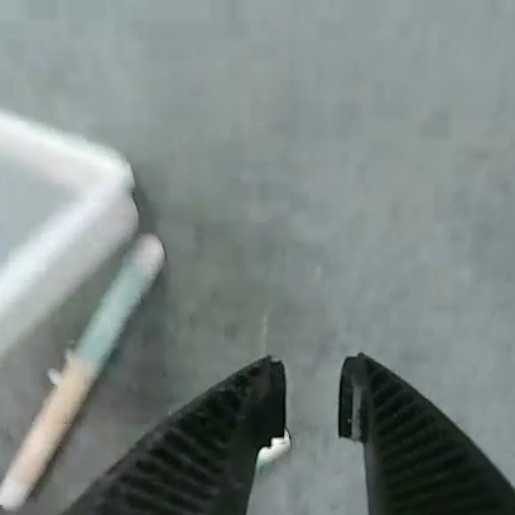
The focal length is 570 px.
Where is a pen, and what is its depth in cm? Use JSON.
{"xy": [83, 366], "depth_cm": 25.9}
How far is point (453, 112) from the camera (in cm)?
26.0
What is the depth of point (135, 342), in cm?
26.6
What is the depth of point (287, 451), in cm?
27.0
